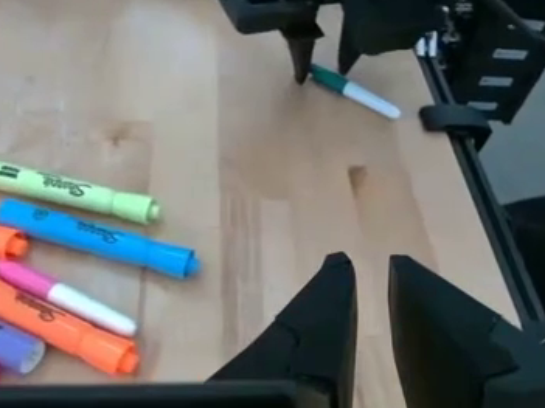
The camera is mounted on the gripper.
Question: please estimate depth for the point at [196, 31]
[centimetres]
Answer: 45.3 centimetres

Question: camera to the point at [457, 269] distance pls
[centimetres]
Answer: 32.6 centimetres

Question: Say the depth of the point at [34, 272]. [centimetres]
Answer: 29.2 centimetres

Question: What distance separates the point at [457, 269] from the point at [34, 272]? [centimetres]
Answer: 25.6 centimetres

